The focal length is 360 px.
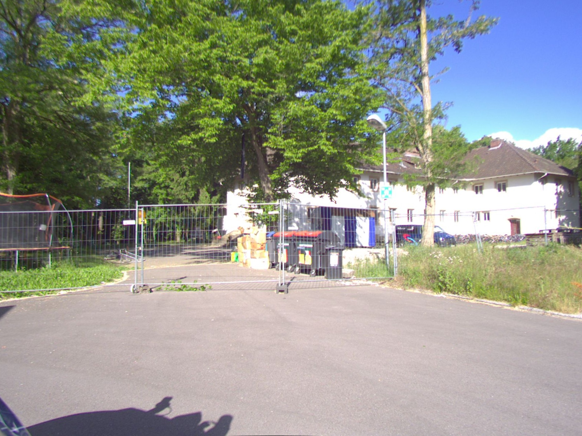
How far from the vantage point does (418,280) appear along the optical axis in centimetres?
931

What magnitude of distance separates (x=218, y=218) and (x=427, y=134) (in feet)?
95.4

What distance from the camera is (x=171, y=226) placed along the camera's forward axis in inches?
1680

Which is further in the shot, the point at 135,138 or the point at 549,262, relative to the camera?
the point at 135,138

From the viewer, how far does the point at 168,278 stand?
11093 mm

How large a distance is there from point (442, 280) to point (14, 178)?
2144cm

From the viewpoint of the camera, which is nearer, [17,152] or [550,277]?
[550,277]

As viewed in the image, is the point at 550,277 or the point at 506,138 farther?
the point at 506,138

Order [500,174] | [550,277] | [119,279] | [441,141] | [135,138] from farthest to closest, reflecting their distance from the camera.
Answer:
[500,174] → [441,141] → [135,138] → [119,279] → [550,277]

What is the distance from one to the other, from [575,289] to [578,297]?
0.15 m

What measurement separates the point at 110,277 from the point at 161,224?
4524 centimetres

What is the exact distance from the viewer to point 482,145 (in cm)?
6099

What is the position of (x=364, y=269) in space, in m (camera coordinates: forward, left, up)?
(11.60, -2.32, -1.60)

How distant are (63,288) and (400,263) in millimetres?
9929

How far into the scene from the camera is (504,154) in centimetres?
4517

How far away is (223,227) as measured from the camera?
4602 centimetres

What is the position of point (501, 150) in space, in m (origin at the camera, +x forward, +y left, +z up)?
(46.08, -26.03, 8.15)

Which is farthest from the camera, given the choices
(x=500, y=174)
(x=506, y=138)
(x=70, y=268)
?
(x=506, y=138)

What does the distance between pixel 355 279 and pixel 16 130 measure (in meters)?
19.6

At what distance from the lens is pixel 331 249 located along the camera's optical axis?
35.5ft

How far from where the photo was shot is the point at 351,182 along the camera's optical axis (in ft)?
52.3

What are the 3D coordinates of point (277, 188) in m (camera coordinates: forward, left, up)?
(17.00, 0.65, 1.35)

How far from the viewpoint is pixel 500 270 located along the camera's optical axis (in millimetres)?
8544
